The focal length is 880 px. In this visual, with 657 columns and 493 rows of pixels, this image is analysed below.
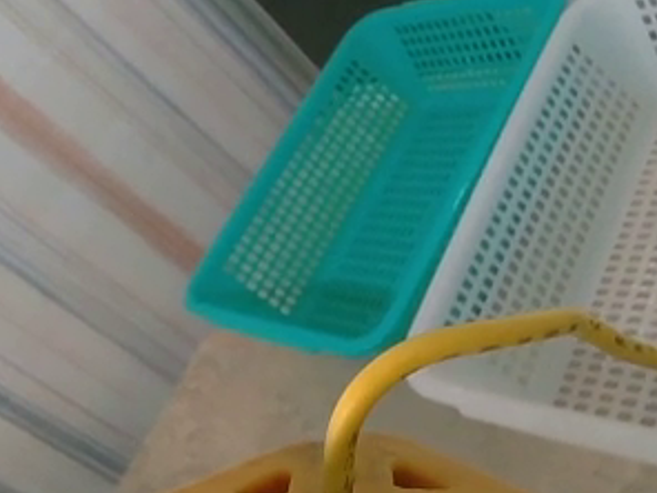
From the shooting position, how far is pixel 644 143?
2.162 ft

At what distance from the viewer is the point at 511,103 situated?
2.091 feet

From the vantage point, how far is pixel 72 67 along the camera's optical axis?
871mm

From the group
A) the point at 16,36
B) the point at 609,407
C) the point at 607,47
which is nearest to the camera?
the point at 609,407

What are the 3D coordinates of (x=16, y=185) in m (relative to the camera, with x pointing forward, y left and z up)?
(0.846, 0.301, 0.060)

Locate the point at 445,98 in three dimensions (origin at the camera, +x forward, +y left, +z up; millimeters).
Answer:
(862, -116, 148)

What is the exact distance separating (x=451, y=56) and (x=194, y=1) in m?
0.306

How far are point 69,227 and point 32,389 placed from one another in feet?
0.529

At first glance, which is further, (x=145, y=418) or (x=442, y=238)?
(x=145, y=418)

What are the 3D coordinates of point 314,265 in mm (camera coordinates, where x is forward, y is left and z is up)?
(828, 13, -16)

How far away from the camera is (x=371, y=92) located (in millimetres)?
872

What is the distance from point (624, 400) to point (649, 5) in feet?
0.940

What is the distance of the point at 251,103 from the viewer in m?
1.011

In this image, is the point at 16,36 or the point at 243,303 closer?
the point at 243,303

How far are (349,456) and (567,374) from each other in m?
0.535

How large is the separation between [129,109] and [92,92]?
0.046m

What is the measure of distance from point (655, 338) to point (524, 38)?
304 mm

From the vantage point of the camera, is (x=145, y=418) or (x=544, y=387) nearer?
(x=544, y=387)

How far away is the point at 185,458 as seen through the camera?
81.9 cm

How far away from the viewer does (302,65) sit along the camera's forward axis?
1.024 m

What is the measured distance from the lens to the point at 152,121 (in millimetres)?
932

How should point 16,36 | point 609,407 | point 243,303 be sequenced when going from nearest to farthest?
point 609,407 < point 243,303 < point 16,36

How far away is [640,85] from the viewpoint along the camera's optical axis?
2.188ft
